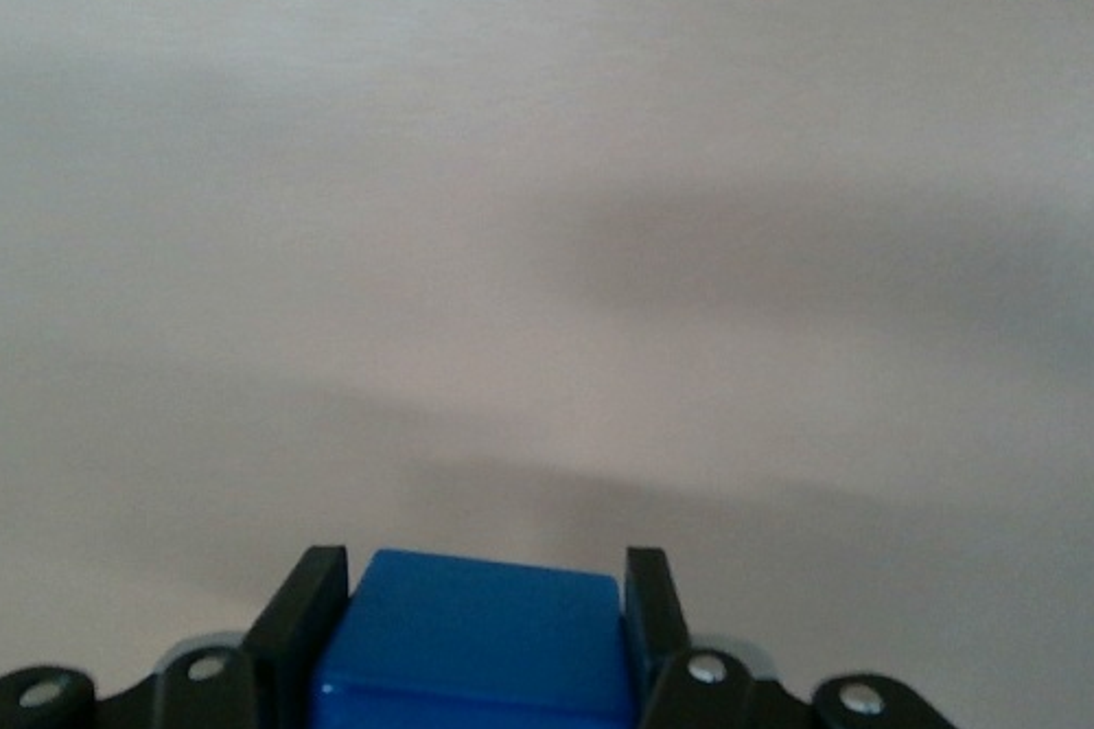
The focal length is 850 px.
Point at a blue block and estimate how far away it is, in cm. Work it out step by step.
Position in the image: (473, 673)
Edge pixels: (320, 678), (629, 678)
Apparent span = 629 − 320 = 309 px
Actual span ≈ 4.5 cm
Distance from the camera = focal length × actual span ÷ apparent span = 850 × 4.5 ÷ 309 = 12.4 cm
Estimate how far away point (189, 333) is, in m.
0.222
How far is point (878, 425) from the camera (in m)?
0.203
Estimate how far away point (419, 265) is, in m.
0.210
